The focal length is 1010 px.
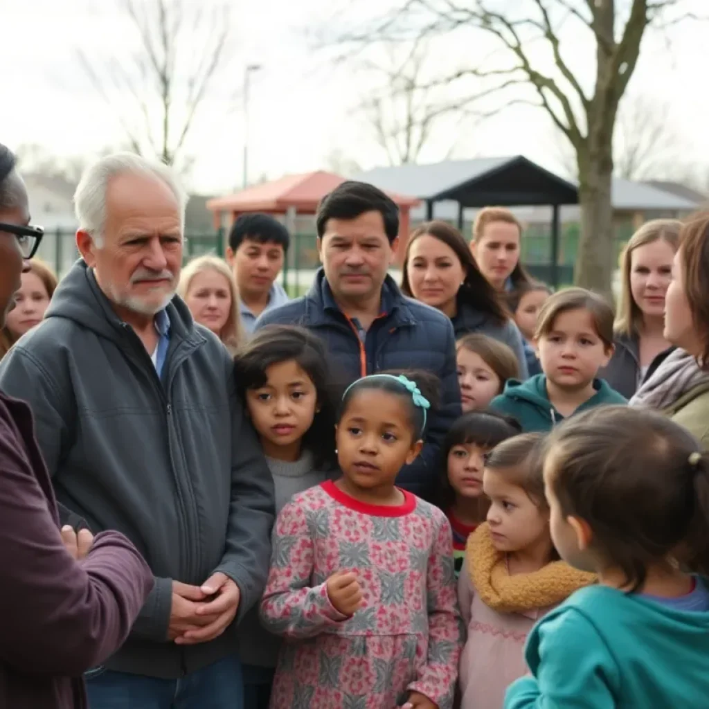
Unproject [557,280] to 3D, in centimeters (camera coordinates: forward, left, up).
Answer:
(2095, -418, 152)

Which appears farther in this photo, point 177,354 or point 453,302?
point 453,302

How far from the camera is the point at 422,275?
538 centimetres

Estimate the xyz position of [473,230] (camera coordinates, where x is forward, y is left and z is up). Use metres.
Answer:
(7.14, -0.84, 0.87)

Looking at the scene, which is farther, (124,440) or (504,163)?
(504,163)

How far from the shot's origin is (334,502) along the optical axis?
3.39 metres

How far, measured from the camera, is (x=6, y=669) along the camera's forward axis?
182 centimetres

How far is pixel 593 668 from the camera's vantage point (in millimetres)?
1994

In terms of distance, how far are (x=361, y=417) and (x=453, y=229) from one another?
2331mm

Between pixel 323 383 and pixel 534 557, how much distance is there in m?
0.96

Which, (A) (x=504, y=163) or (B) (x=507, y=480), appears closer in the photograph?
(B) (x=507, y=480)

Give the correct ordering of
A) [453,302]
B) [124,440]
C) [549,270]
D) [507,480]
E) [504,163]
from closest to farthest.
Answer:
[124,440] < [507,480] < [453,302] < [504,163] < [549,270]

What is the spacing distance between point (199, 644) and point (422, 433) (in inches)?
43.5

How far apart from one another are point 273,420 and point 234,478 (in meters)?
0.28

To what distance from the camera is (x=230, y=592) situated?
9.62ft

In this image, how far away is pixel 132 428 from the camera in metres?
2.88

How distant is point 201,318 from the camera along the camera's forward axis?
18.3ft

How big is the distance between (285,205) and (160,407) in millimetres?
24207

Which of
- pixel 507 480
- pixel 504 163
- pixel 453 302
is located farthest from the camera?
pixel 504 163

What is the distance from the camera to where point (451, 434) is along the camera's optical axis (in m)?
4.02

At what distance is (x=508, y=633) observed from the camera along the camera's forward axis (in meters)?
3.43

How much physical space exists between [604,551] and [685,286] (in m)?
0.91

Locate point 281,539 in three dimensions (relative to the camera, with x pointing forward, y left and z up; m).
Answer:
(3.32, 0.24, -0.60)
